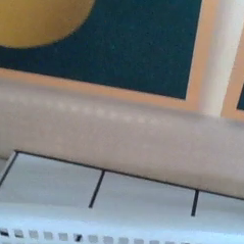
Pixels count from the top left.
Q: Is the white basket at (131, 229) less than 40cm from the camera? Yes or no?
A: yes
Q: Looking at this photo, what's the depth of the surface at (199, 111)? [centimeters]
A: about 34.2cm
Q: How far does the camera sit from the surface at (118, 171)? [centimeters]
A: about 42.4cm
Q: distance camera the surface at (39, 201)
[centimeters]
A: about 39.7cm
